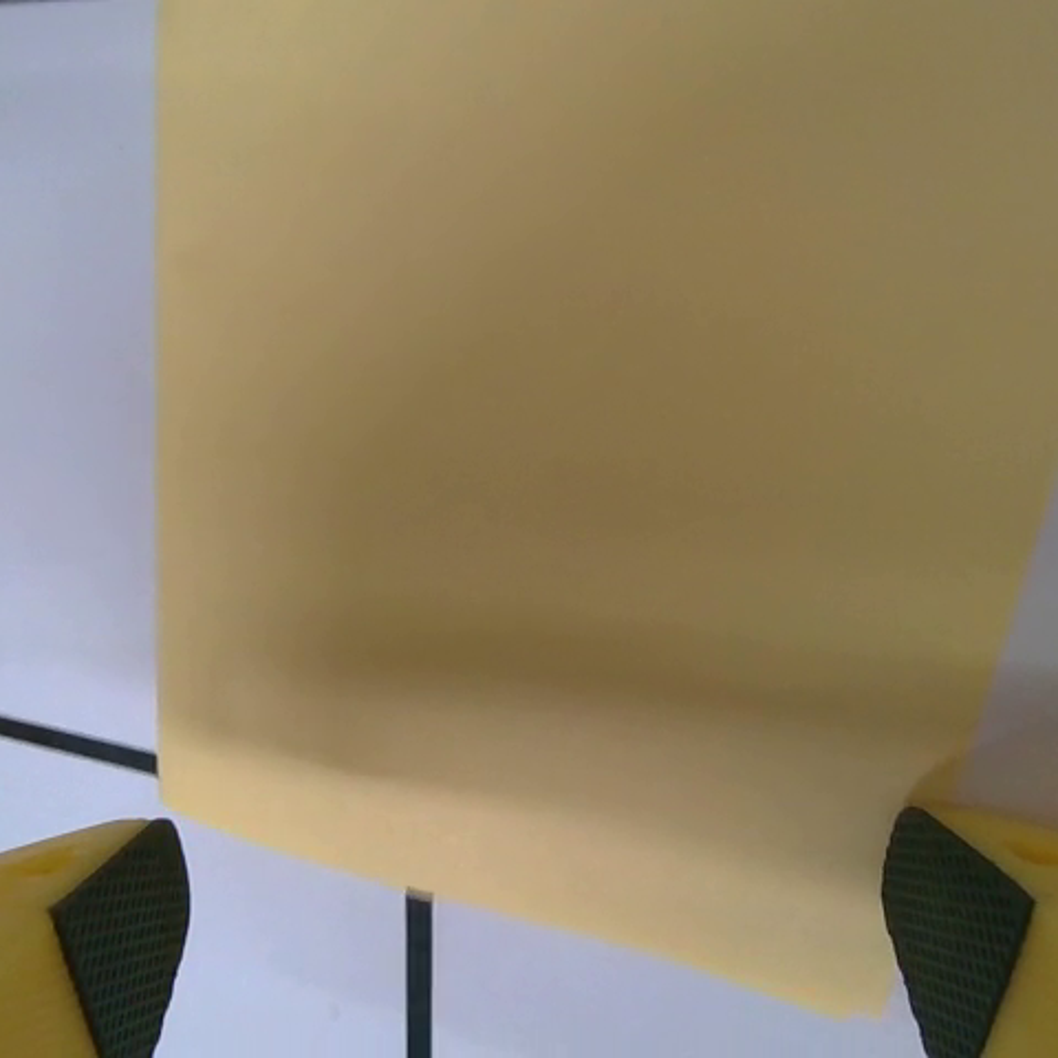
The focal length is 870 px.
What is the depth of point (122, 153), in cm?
10.1
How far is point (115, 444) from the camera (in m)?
0.112
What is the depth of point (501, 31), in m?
0.084
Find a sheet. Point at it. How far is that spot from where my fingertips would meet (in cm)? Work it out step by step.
Where the fingertips would meet: at (534, 859), depth ≈ 9.3 cm
Sheet: at (627, 441), depth ≈ 9.1 cm
Ahead = object depth - fingertip depth = 9.1 - 9.3 = -0.2 cm
Right of the fingertips ≈ 1.0 cm
Down from the fingertips ≈ -4.4 cm
Distance = √(ahead² + right² + down²) = √((-0.2)² + 1.0² + (-4.4)²) = 4.5 cm
